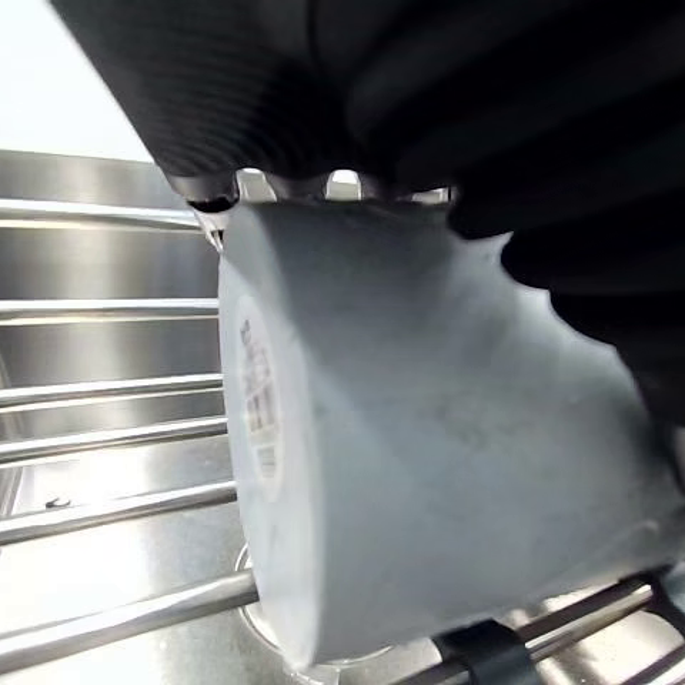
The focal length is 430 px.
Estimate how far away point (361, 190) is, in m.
0.085
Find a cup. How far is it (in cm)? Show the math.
Position in the image: (427, 457)
Edge pixels: (368, 202), (491, 615)
Apparent size = √((491 - 368)² + (615 - 202)²) = 431 px
True size ≈ 7.3 cm
Depth = focal length · true size / apparent size = 430 · 7.3 / 431 = 7.3 cm
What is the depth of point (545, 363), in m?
0.076
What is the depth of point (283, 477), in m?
0.077
